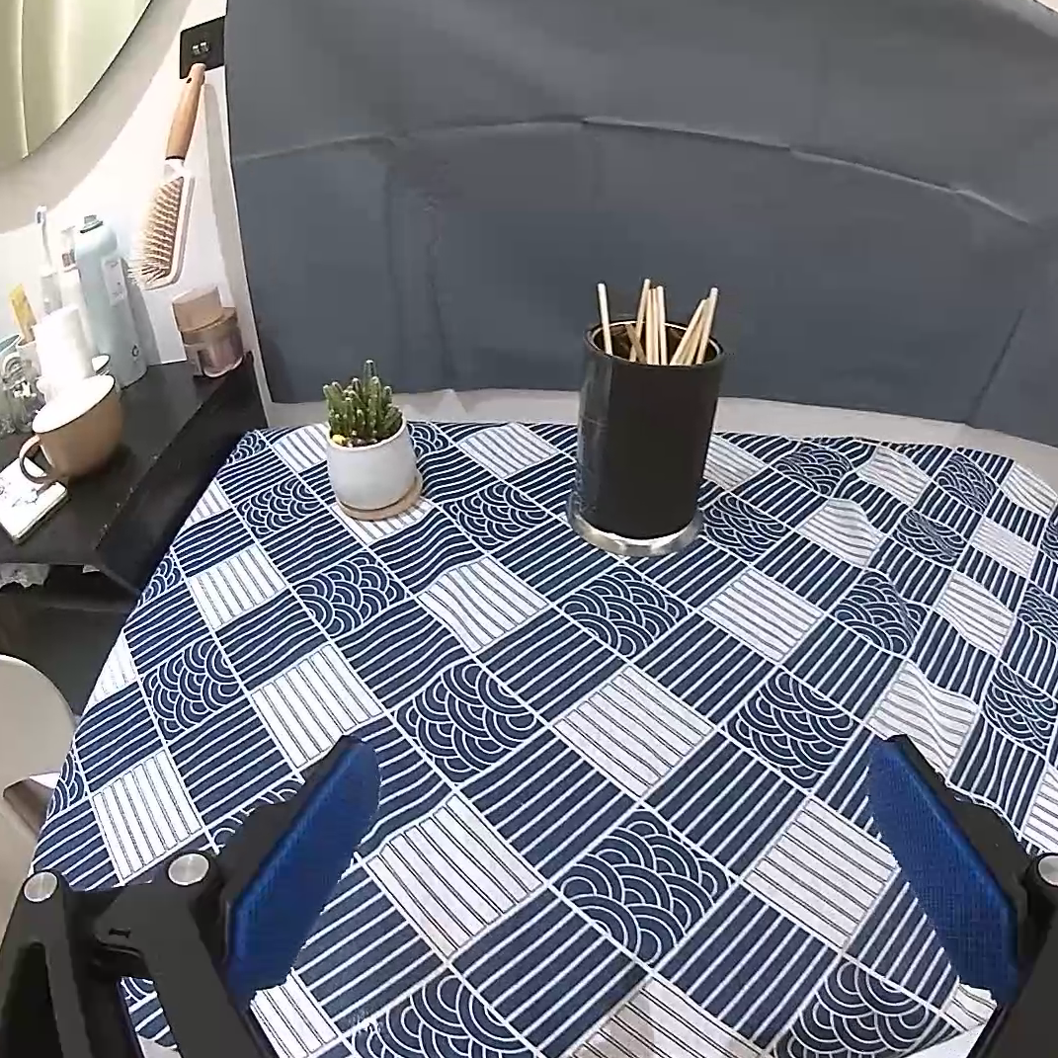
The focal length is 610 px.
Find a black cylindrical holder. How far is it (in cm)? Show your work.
Position in the image: (645, 442)
Opposite edges: (579, 436), (707, 451)
Size in the image = √((707 − 579)² + (451 − 436)²) = 129 px
Real size ≈ 10.0 cm
Distance = focal length × real size / size in the image = 610 × 10.0 / 129 = 47.3 cm
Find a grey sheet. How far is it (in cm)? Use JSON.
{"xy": [702, 204], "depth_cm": 53.7}
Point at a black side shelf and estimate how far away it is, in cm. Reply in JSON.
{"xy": [109, 511], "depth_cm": 38.7}
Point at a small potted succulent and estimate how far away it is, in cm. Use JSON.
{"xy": [371, 447], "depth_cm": 45.4}
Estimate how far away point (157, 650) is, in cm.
37.0
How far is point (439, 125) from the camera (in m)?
0.46
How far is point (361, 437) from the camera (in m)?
0.47
